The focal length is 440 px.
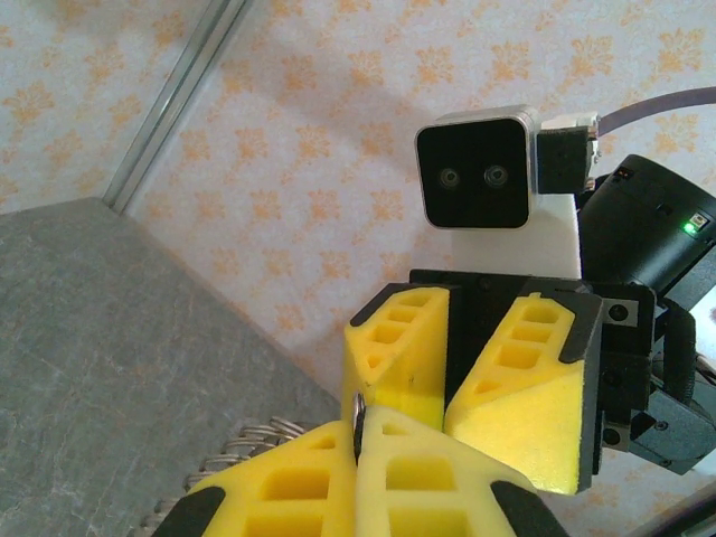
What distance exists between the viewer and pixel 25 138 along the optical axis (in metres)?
0.492

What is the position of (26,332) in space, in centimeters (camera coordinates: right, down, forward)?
(-33.7, 6.5, 44.9)

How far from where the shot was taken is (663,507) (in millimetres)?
690

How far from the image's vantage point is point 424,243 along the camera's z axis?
64.9 cm

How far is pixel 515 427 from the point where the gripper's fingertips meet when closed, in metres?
0.039

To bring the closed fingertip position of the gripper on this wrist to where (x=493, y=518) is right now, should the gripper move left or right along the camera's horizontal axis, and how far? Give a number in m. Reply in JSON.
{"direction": "right", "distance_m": 0.017}

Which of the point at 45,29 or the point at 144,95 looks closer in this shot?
the point at 45,29

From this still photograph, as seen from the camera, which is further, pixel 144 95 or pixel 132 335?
pixel 144 95

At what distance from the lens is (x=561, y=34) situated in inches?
21.05

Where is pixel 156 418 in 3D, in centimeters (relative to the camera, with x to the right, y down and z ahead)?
(-21.3, 16.2, 47.4)

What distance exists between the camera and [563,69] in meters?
0.546

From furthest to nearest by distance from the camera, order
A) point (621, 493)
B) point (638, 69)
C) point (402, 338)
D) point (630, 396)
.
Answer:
point (621, 493) → point (638, 69) → point (630, 396) → point (402, 338)

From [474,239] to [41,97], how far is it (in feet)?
1.684

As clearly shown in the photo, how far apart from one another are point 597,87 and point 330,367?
1.832 ft

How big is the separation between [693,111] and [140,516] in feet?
2.446

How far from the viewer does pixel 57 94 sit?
0.486m

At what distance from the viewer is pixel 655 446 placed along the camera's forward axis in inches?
8.86

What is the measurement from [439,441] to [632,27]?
2.061ft

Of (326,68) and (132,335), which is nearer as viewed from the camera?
(132,335)

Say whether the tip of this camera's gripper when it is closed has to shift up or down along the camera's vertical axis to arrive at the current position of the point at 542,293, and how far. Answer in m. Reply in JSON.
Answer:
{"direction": "up", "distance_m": 0.026}

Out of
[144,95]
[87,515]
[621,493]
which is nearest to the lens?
[87,515]

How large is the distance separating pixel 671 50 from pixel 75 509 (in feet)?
2.552

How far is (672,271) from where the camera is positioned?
0.679ft

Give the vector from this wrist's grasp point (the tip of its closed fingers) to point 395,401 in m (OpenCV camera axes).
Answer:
(0.011, 0.002, 0.028)

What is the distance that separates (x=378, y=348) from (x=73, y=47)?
51.7 centimetres

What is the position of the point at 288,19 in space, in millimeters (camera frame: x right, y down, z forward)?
(-88, -340, 594)

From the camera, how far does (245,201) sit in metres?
0.689
